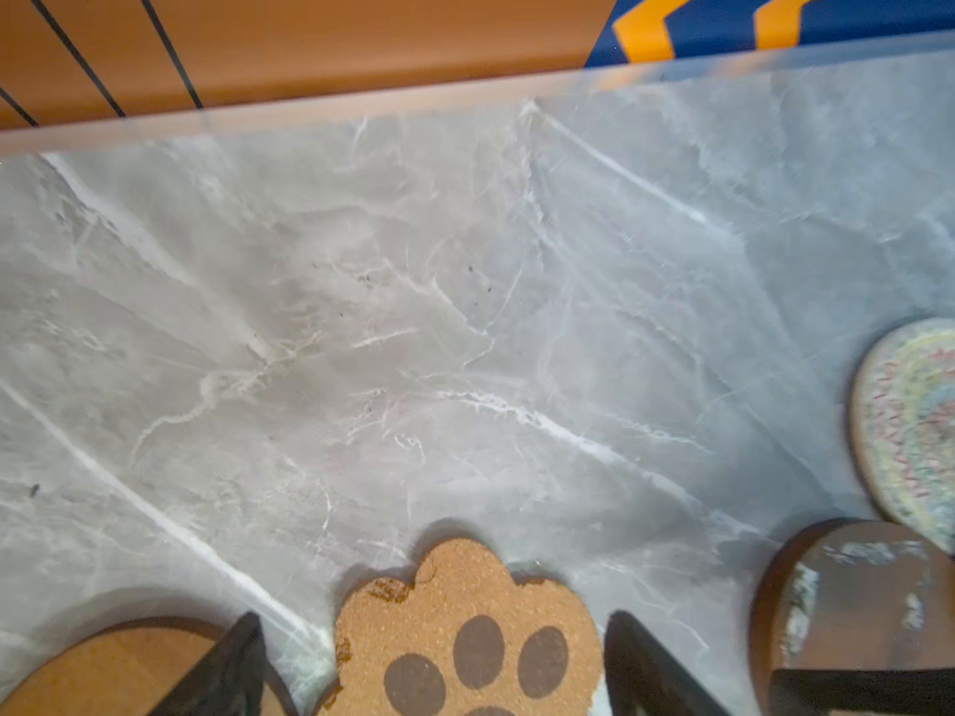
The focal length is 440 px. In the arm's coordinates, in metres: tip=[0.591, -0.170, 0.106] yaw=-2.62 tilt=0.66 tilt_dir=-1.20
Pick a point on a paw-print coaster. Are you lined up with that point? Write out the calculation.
Paw-print coaster: pixel (457, 683)
Spot straight below the gripper: (407, 565)
Error right in the picture ≈ 0.019 m
Error up in the picture ≈ -0.040 m
Picture right, in the arm's axes = (cos(yaw), sin(yaw)) = (cos(-2.62), sin(-2.62)) = (-0.867, -0.498)
Picture up, in the arm's axes = (-sin(yaw), cos(yaw)) = (0.498, -0.867)
Move = error right × picture right + error up × picture up = 0.019 × (-0.867, -0.498) + (-0.040) × (0.498, -0.867) = (-0.036, 0.025) m
Target = tip + move = (0.591, -0.170) + (-0.036, 0.025) = (0.555, -0.145) m
Length of the move = √((-0.036)² + 0.025²) = 0.044 m
Lined up (within 0.02 m)? 0.044 ≥ 0.02, so no
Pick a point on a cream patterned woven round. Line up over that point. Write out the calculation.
Cream patterned woven round: pixel (948, 423)
Spot straight below the gripper: (407, 565)
Error right in the picture ≈ 0.255 m
Error up in the picture ≈ 0.055 m
Picture right, in the arm's axes = (cos(yaw), sin(yaw)) = (cos(-2.62), sin(-2.62)) = (-0.867, -0.498)
Picture up, in the arm's axes = (-sin(yaw), cos(yaw)) = (0.498, -0.867)
Move = error right × picture right + error up × picture up = 0.255 × (-0.867, -0.498) + 0.055 × (0.498, -0.867) = (-0.194, -0.175) m
Target = tip + move = (0.591, -0.170) + (-0.194, -0.175) = (0.397, -0.345) m
Length of the move = √((-0.194)² + (-0.175)²) = 0.261 m
Lined up before moving (within 0.02 m)? 0.261 ≥ 0.02, so no
